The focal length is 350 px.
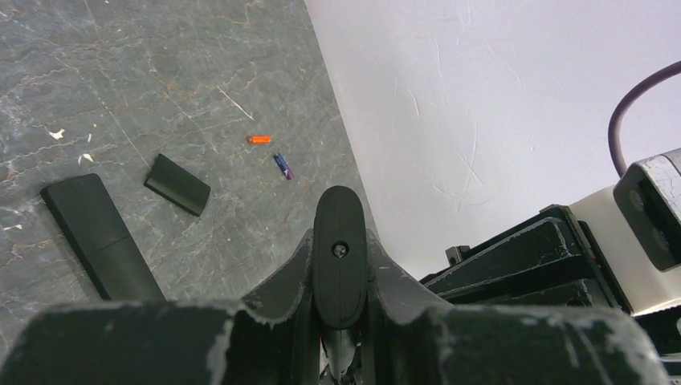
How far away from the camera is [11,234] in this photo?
0.223 metres

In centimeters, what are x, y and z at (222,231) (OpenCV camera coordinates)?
(-13.8, 4.2, 38.6)

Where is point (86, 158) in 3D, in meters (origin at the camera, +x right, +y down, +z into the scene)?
(-0.209, -0.028, 0.277)

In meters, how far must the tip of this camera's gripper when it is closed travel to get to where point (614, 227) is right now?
0.133

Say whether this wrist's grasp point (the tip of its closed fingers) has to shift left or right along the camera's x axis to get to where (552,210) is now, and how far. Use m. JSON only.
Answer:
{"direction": "right", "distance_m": 0.111}

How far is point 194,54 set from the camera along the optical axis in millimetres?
419

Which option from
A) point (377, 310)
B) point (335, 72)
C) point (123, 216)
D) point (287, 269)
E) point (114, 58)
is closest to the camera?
point (377, 310)

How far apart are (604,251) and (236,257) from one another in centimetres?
34.1

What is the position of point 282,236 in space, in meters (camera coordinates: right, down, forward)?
(-0.089, 0.059, 0.482)

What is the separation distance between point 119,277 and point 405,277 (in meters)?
0.260

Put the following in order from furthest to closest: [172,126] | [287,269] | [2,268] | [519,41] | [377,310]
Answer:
[519,41] → [172,126] → [2,268] → [287,269] → [377,310]

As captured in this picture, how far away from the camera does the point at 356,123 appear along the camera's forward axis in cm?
83.2

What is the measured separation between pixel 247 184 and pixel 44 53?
229mm

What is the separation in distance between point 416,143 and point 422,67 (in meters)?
0.167

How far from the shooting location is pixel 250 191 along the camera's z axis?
1.462ft

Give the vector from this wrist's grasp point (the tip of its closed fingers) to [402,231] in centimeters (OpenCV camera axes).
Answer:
(13.8, 7.3, 68.7)

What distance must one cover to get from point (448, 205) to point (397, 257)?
17.7 cm

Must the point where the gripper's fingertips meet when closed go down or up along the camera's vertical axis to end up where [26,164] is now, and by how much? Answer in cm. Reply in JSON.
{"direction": "up", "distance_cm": 3.9}

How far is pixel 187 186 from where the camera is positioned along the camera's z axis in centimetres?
35.2

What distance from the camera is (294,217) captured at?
522mm

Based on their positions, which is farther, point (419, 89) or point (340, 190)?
point (419, 89)

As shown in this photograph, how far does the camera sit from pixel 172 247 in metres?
0.325

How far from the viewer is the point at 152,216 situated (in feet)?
1.034

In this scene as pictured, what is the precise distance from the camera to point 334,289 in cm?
8.5

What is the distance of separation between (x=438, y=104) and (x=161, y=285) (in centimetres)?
64.8

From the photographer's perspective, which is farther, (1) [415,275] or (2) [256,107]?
(1) [415,275]

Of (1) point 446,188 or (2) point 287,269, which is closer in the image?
(2) point 287,269
